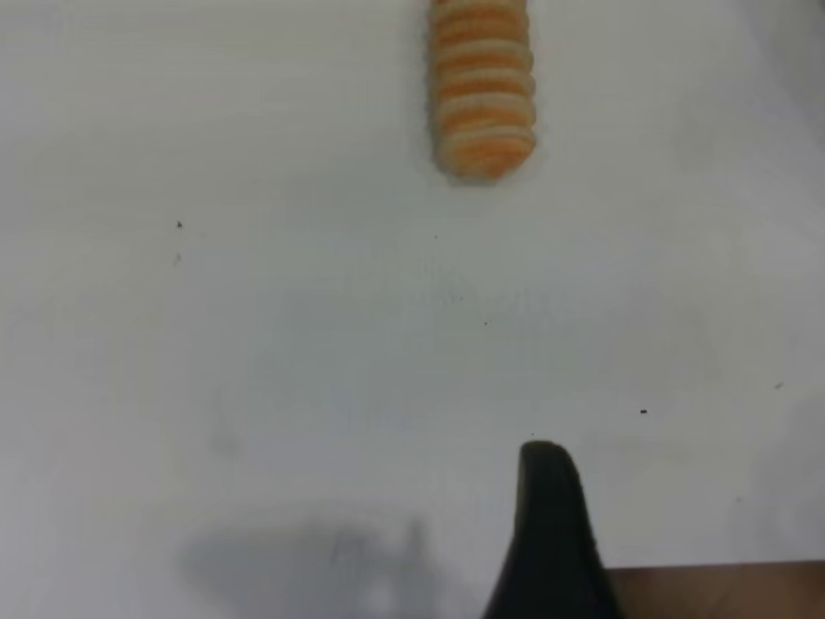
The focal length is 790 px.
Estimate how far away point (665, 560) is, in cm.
45.4
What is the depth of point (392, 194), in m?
0.492
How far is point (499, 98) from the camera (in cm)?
46.8
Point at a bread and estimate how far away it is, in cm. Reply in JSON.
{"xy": [480, 41], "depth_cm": 47.8}
